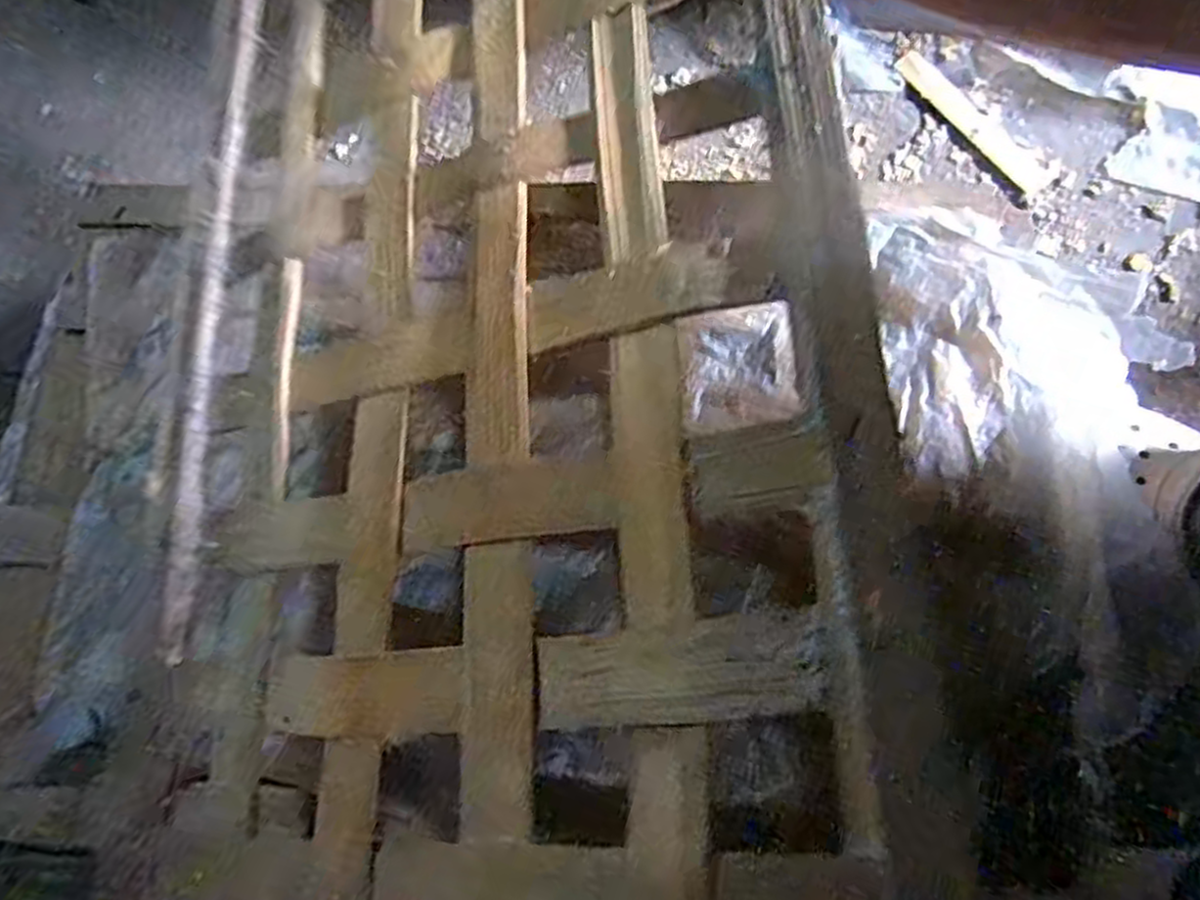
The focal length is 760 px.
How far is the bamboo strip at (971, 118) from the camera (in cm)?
62.8
